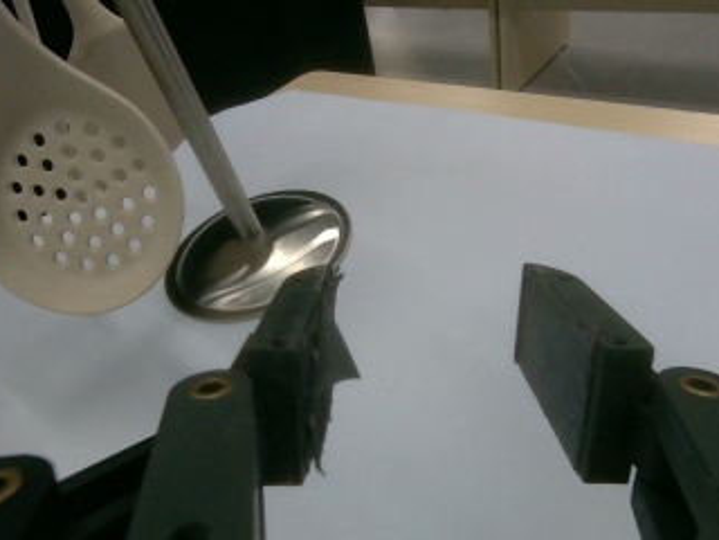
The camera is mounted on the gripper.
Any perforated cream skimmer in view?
yep
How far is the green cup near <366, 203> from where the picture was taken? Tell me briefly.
I can't answer that: there isn't a green cup in the photo.
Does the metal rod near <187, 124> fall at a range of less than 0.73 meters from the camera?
yep
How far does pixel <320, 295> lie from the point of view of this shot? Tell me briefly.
Measured from the camera, pixel <320, 295> is 0.093 meters away.
